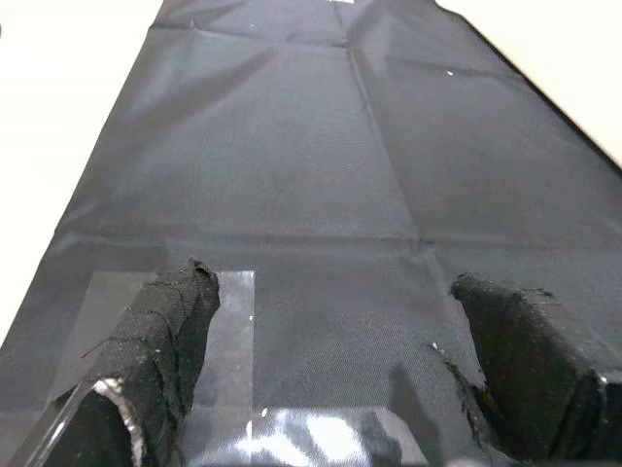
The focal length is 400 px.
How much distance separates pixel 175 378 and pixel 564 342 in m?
0.069

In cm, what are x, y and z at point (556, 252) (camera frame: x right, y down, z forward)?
(13.9, 1.0, 22.6)

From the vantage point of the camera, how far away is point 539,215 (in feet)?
0.797

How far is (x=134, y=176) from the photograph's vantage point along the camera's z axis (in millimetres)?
228

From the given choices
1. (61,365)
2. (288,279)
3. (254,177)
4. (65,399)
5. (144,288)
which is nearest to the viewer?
(65,399)

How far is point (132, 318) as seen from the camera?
7.1cm

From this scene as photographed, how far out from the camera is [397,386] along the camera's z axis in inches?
6.47

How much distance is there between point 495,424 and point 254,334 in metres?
0.108

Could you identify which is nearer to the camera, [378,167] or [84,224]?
[84,224]

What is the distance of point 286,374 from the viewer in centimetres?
16.0

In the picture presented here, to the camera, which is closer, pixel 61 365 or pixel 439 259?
pixel 61 365

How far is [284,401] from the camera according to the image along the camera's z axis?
0.153 metres

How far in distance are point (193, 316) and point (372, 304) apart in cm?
12.1

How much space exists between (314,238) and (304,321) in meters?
0.051

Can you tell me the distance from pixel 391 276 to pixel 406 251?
0.022 metres

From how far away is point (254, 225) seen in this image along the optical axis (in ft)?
0.701

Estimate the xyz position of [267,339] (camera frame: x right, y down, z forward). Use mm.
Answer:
(-20, 44, 170)

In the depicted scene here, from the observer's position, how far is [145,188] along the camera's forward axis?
0.224 meters

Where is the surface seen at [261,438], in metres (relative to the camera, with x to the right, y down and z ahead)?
(-0.019, 0.073, 0.143)

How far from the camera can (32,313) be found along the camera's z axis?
0.537 ft

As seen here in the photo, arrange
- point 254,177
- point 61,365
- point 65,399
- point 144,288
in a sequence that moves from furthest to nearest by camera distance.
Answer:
point 254,177 > point 61,365 > point 144,288 > point 65,399

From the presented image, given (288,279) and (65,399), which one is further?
(288,279)

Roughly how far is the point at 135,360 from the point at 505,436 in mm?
73
